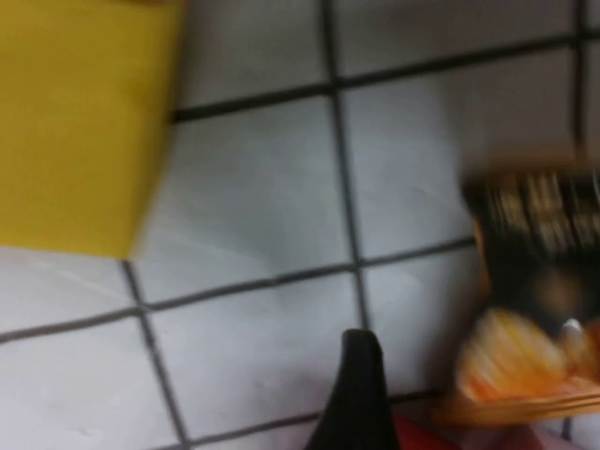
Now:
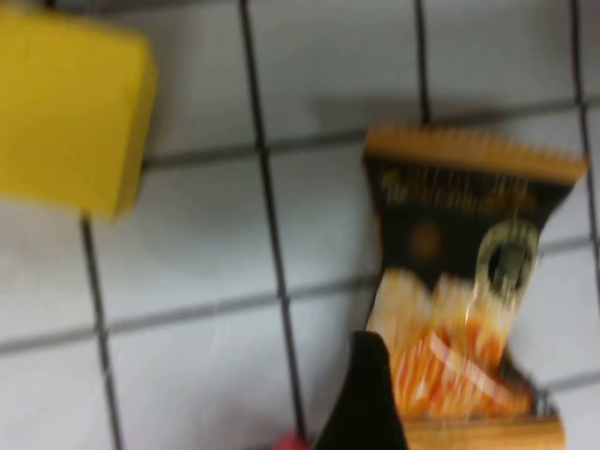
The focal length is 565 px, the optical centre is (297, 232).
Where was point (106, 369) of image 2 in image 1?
[151, 345]
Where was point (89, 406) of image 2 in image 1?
[139, 382]
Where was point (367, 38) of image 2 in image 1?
out of view
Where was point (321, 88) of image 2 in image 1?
out of view
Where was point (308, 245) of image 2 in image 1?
[388, 196]
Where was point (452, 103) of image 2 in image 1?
out of view
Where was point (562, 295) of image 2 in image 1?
out of view
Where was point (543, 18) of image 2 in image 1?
out of view
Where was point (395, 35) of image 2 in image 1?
out of view
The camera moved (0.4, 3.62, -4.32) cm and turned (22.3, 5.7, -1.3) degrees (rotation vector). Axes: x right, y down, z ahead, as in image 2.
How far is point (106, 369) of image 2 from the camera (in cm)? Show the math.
Match in image 1: (151, 345)
Lens distortion: small
With the camera's turn undone = (151, 345) rotated by (-22.3, -5.7, 1.3) degrees = (50, 612)
Parallax in y = 612 - 369 = 243 px
Pixels from centre = 612 - 232 = 380 px
Depth = (focal length * move down - pixels from centre * move ahead) / parallax = (565 * 3.62 - 380 * (-4.32)) / 243 = (2045.3 - (-1641.6)) / 243 = 3686.9 / 243 = 15.2 cm
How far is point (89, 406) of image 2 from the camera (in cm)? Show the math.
Match in image 1: (139, 382)
Lens distortion: small
With the camera's turn undone = (139, 382) rotated by (-22.3, -5.7, 1.3) degrees = (26, 667)
Parallax in y = 667 - 406 = 261 px
Pixels from centre = 667 - 232 = 435 px
Depth = (focal length * move down - pixels from centre * move ahead) / parallax = (565 * 3.62 - 435 * (-4.32)) / 261 = (2045.3 - (-1879.2)) / 261 = 3924.5 / 261 = 15.0 cm
